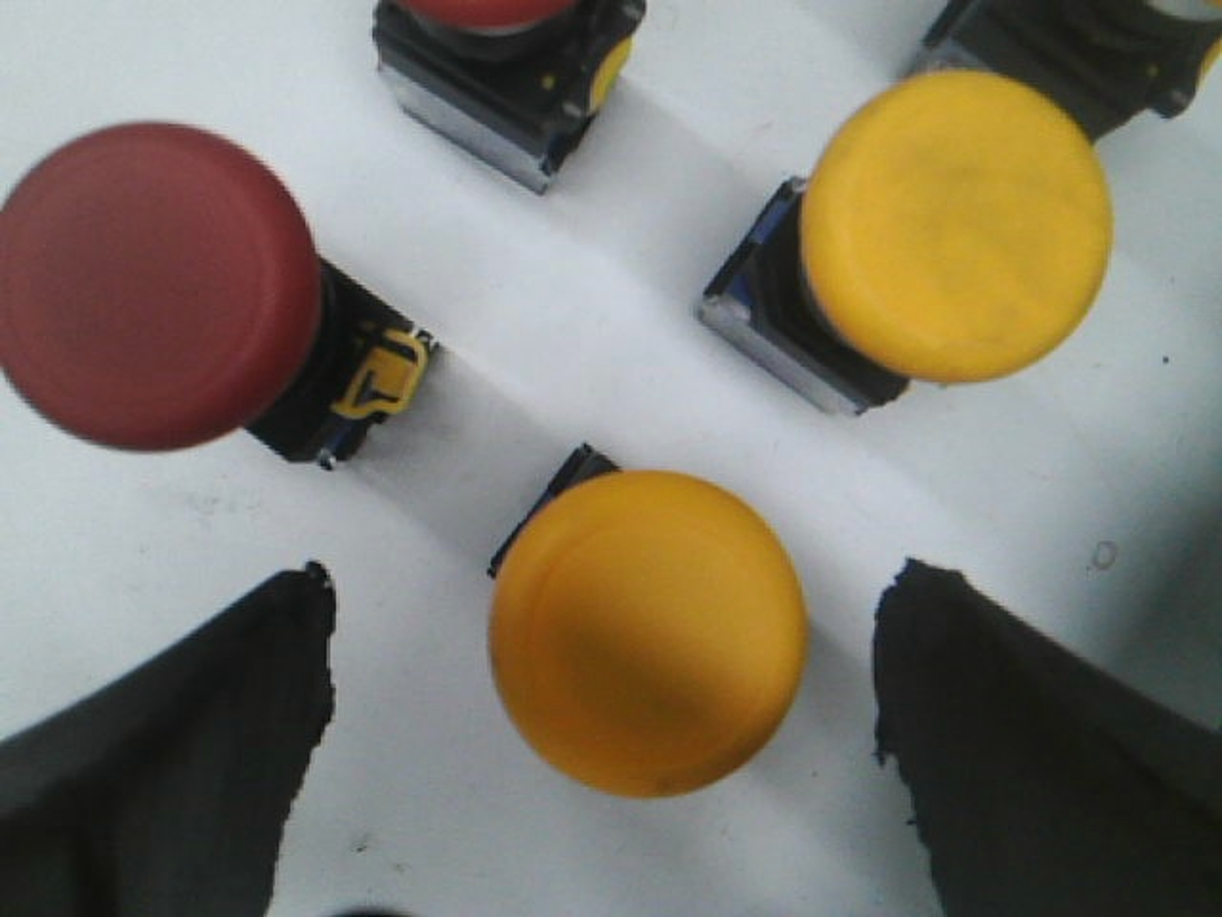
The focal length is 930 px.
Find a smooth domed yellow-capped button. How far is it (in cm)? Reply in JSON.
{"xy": [646, 635], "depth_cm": 10.9}
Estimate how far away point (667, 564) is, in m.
0.110
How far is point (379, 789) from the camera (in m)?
0.180
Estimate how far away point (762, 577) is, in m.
0.110
